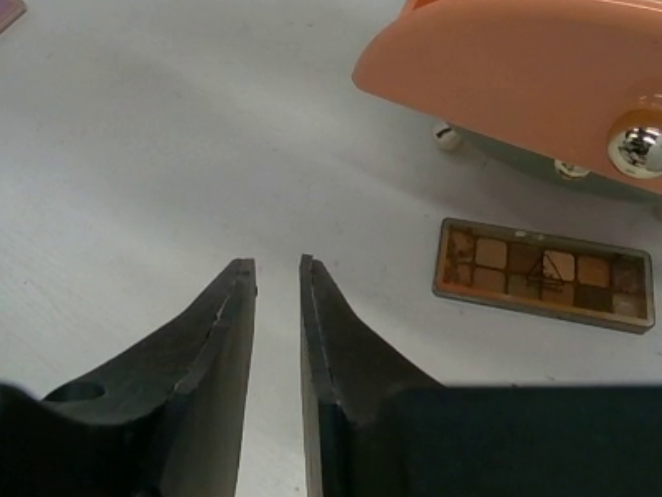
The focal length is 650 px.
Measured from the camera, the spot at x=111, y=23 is 51 cm away.
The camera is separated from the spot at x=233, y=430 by 11 cm.
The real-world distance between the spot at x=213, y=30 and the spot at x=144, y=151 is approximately 13 cm.
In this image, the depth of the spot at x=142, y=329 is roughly 39 cm.
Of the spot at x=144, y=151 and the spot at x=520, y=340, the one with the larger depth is the spot at x=144, y=151.
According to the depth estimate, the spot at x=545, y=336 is 39 cm from the camera.
